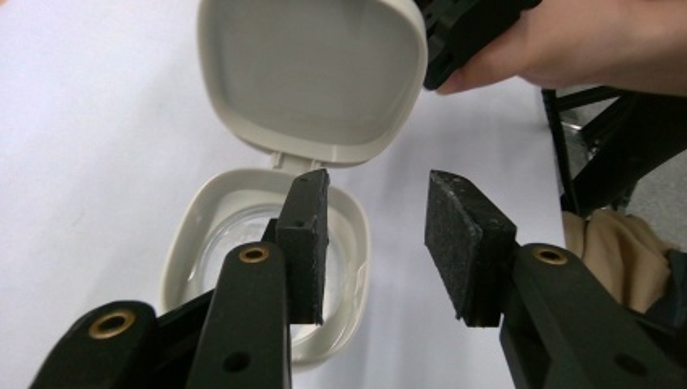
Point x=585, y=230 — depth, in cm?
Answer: 35.0 cm
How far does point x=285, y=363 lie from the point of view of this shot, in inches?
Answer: 2.0 in
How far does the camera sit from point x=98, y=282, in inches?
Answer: 8.2 in
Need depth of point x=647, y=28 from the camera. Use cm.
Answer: 17.7 cm
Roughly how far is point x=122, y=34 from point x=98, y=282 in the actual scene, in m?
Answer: 0.214 m
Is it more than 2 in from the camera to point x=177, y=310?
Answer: yep
